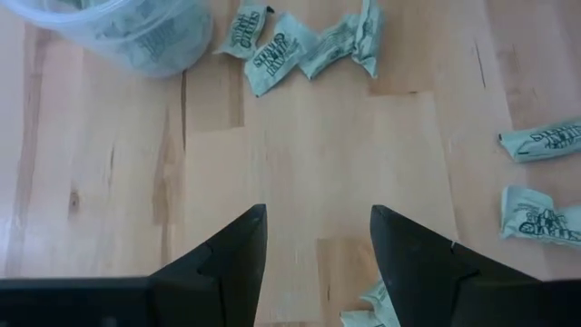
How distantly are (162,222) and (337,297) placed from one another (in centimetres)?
12.5

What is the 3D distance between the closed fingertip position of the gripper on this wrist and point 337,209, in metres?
0.08

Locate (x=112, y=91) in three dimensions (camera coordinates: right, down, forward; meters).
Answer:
(-0.140, -0.059, 0.225)

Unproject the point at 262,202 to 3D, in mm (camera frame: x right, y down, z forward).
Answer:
(-20, 23, 196)

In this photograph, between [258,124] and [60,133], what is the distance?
0.15 meters

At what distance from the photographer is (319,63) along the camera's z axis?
0.20 metres

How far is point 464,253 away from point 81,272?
23.2 cm

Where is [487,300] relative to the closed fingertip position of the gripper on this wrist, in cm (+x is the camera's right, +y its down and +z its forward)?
(2.4, 0.4, -5.8)

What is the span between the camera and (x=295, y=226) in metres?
0.19

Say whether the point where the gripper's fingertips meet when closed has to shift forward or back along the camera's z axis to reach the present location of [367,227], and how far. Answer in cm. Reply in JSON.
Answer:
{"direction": "forward", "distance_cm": 7.7}

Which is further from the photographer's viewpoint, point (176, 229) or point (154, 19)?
point (176, 229)

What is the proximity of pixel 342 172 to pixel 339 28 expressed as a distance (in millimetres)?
104

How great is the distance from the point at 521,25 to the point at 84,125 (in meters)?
0.33

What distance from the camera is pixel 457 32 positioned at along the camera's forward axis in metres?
0.21

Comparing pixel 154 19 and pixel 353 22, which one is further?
pixel 353 22

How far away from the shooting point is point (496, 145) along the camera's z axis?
188mm

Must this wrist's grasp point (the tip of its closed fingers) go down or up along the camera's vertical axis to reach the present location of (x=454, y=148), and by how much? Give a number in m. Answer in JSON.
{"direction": "up", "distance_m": 0.032}

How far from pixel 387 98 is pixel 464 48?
0.215 feet

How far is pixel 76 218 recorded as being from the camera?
0.21 metres

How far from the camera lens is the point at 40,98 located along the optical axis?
0.23 meters

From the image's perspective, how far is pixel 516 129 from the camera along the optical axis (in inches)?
7.44

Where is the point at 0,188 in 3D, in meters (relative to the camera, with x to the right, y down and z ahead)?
(-0.218, 0.015, 0.218)

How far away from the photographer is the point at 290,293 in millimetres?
183

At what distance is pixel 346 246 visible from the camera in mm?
185
